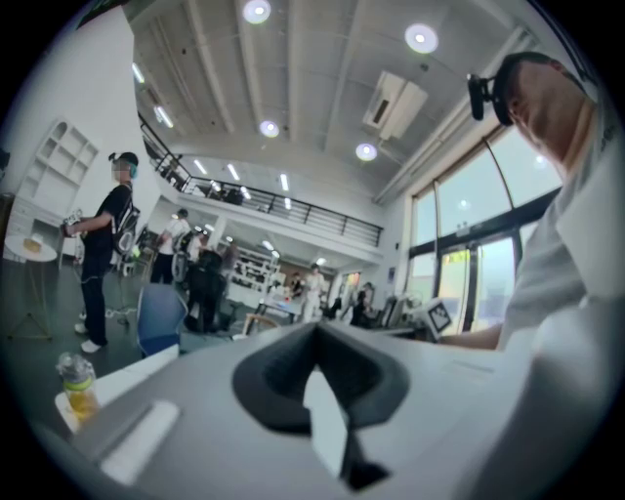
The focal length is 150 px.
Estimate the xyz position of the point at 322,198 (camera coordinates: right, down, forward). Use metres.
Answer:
(0.304, -1.726, 4.906)

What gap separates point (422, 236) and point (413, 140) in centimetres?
280.1

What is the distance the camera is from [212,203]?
4.106 meters

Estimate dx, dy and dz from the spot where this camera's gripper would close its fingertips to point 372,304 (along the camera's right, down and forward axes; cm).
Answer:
(171.2, 157.8, 389.5)

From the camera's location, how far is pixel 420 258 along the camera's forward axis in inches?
120.44

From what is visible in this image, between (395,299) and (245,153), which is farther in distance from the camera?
(245,153)

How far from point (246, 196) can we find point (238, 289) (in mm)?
3258

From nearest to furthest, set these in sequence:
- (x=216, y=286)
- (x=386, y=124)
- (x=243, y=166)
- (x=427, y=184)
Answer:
(x=216, y=286) < (x=386, y=124) < (x=427, y=184) < (x=243, y=166)

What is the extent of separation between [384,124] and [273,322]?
4.488m

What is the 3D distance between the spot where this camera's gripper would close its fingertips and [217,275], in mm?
1435

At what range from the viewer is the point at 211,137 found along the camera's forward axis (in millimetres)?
4817

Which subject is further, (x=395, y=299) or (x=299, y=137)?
(x=299, y=137)

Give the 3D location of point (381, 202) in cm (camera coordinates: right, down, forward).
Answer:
(240.3, -165.0, 485.7)

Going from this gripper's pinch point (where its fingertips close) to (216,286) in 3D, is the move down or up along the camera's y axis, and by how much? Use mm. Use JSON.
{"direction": "down", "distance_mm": 303}

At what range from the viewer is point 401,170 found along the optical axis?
132.32 inches

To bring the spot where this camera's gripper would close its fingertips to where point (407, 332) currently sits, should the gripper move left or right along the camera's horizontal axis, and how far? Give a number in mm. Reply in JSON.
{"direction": "right", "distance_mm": 166}

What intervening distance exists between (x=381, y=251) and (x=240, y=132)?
7.206m

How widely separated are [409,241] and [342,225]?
208.7cm

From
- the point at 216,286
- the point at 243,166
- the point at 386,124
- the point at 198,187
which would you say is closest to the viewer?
the point at 216,286

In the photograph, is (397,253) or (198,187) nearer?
(397,253)

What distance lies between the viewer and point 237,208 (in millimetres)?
4145

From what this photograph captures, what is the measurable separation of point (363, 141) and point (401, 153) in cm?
124.5

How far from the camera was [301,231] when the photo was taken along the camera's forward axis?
422.5 cm

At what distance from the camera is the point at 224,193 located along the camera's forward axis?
16.301 ft

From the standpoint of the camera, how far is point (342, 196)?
497.5 centimetres

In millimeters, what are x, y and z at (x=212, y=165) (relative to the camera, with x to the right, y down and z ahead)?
(-5289, -4351, 6176)

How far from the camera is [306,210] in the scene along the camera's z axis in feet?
15.413
